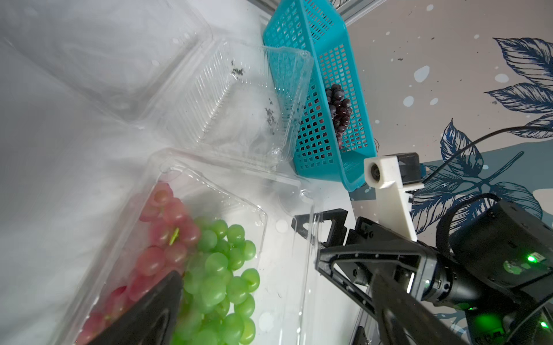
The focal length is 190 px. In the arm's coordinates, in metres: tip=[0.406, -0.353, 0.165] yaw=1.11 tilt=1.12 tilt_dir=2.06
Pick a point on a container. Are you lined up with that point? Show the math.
Container: at (265, 209)
Spot straight below the gripper: (180, 266)
Offset right in the picture ≈ 0.146 m
Offset up in the picture ≈ 0.065 m
Picture right, in the arm's axes = (cos(yaw), sin(yaw)) = (cos(1.11), sin(1.11)) = (0.445, 0.896)
Picture up, in the arm's axes = (-sin(yaw), cos(yaw)) = (-0.896, 0.445)
Move = offset right * picture right + offset up * picture up = 0.146 * (0.445, 0.896) + 0.065 * (-0.896, 0.445) = (0.007, 0.160) m
New position = tip + move = (0.406, -0.353) + (0.007, 0.160) = (0.413, -0.193) m
Distance to move = sqrt(0.007^2 + 0.160^2) = 0.160 m
Lined up (within 0.02 m)? 0.160 >= 0.02, so no
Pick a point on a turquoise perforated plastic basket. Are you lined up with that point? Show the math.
Turquoise perforated plastic basket: at (306, 25)
Spot straight below the gripper: (180, 266)
Offset right in the picture ≈ 0.103 m
Offset up in the picture ≈ 0.302 m
Picture right, in the arm's axes = (cos(yaw), sin(yaw)) = (cos(1.11), sin(1.11)) = (0.445, 0.896)
Picture up, in the arm's axes = (-sin(yaw), cos(yaw)) = (-0.896, 0.445)
Move = offset right * picture right + offset up * picture up = 0.103 * (0.445, 0.896) + 0.302 * (-0.896, 0.445) = (-0.225, 0.227) m
New position = tip + move = (0.406, -0.353) + (-0.225, 0.227) = (0.181, -0.126) m
Distance to move = sqrt((-0.225)^2 + 0.227^2) = 0.320 m
Lined up (within 0.02 m)? 0.320 >= 0.02, so no
